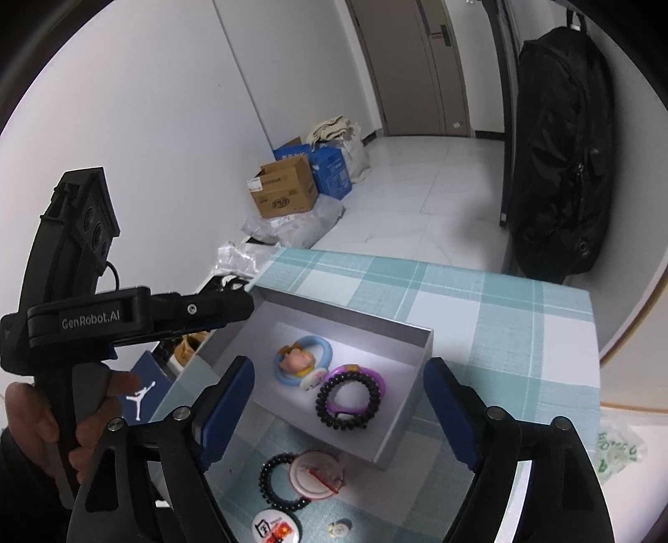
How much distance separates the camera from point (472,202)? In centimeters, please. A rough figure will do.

110 centimeters

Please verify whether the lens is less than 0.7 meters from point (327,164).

No

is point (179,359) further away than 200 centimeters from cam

No

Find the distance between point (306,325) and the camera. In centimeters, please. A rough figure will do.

26 centimeters

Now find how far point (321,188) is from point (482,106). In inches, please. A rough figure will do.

67 inches

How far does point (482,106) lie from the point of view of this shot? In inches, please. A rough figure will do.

60 inches

